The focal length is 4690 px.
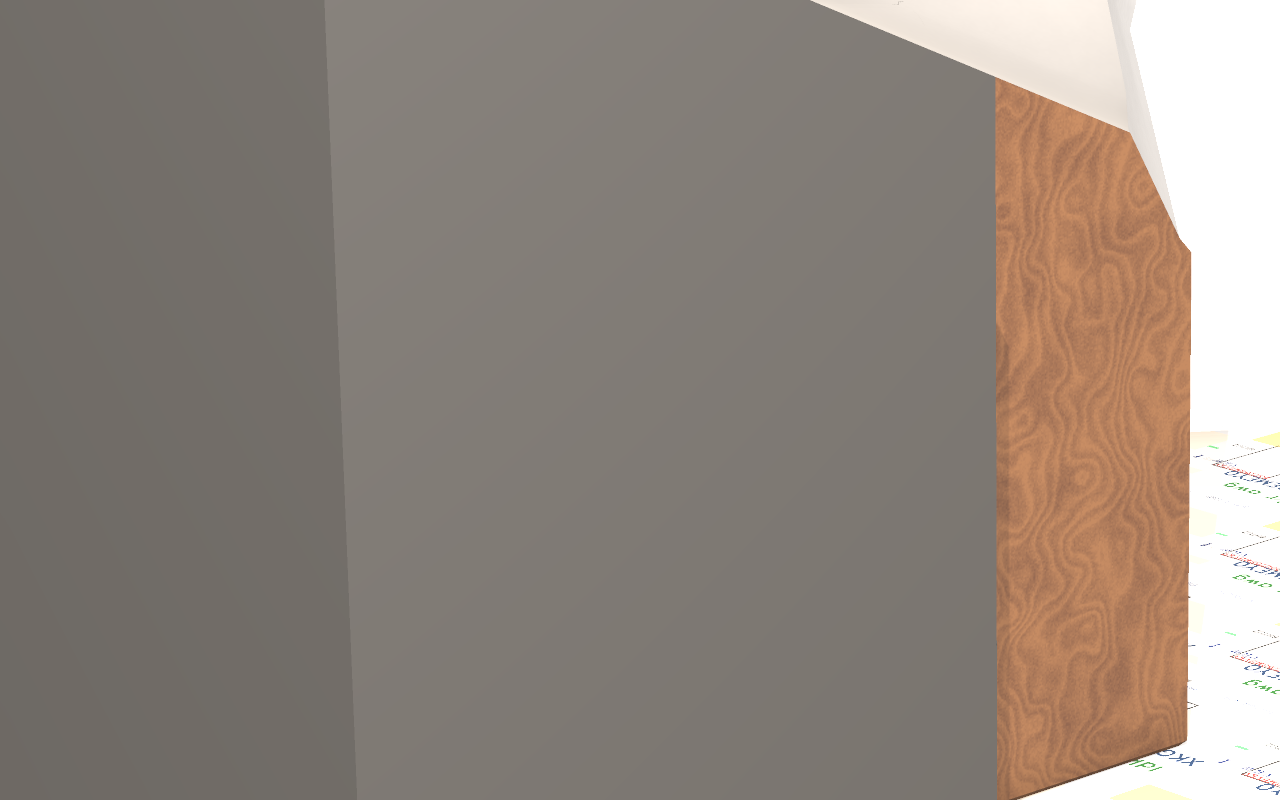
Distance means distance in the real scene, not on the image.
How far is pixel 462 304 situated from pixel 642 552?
17.7 centimetres

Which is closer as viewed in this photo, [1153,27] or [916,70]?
[1153,27]

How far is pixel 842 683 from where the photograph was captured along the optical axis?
7.819 feet

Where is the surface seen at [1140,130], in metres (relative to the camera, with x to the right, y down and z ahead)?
(0.059, -0.032, 0.549)

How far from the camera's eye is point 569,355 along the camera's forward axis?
222.4 centimetres

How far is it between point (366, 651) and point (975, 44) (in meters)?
1.626

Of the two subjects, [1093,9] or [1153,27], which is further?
[1093,9]

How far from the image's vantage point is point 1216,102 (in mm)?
518

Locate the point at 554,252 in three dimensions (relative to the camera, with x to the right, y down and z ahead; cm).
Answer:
(-4.0, -6.9, 220.5)

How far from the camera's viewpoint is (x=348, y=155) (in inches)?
83.32

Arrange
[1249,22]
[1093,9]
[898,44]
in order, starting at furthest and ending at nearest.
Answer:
[898,44] → [1093,9] → [1249,22]

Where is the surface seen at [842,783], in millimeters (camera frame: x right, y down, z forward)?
(104, 196, 2397)

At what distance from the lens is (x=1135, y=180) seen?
3.013 meters

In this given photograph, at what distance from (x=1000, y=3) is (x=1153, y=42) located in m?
0.044

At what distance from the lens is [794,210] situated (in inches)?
90.51

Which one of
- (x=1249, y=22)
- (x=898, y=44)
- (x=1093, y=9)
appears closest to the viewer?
(x=1249, y=22)

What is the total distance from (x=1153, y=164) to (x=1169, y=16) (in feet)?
0.092

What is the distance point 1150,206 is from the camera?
9.931ft

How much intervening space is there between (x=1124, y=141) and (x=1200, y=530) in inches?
27.07

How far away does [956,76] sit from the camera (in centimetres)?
235.2

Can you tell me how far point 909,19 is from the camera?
0.571 meters
